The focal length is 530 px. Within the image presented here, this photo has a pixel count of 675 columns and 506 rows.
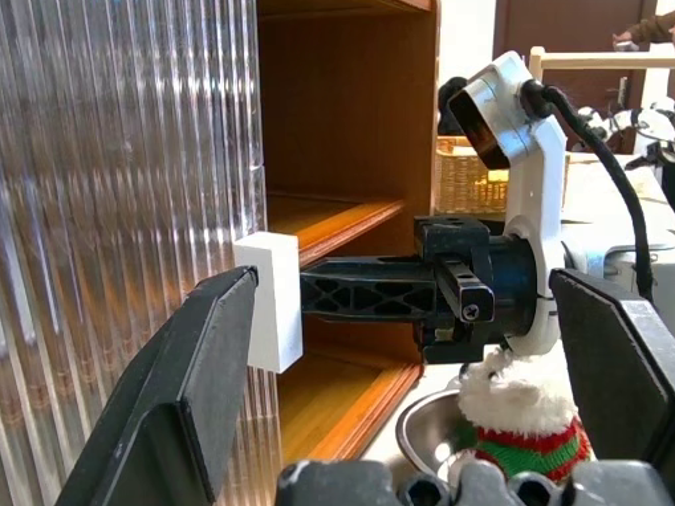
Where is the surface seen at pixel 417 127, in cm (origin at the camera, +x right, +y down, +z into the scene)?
(6.6, -10.4, 43.3)

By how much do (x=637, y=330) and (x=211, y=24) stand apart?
0.19 metres

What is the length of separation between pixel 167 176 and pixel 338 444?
0.815ft

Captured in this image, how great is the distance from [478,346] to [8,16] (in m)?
0.20

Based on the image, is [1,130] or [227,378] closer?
[227,378]

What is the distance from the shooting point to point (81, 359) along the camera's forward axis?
17.4cm

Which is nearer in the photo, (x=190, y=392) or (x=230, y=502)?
(x=190, y=392)

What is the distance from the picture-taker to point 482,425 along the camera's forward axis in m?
0.31

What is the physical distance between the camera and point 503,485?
0.198ft

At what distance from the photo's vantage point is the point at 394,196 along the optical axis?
456mm

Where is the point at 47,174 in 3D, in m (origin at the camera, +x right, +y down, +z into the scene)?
(-0.085, -0.023, 0.158)

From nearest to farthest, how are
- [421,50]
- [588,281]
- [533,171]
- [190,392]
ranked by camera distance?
1. [190,392]
2. [588,281]
3. [533,171]
4. [421,50]

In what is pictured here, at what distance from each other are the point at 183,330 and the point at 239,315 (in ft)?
0.06

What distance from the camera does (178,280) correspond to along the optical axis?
20.6 centimetres

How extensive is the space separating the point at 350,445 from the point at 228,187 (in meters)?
0.23

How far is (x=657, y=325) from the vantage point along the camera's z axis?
0.258 feet

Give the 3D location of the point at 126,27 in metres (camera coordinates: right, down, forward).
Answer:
(-0.069, -0.074, 0.176)

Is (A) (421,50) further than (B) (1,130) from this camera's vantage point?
Yes

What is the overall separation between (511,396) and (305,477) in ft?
0.84

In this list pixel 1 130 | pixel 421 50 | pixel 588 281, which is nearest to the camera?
pixel 588 281

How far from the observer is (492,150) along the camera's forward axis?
22.2 cm

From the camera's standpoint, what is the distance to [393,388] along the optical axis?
0.45 metres

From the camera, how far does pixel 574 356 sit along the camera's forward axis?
98mm
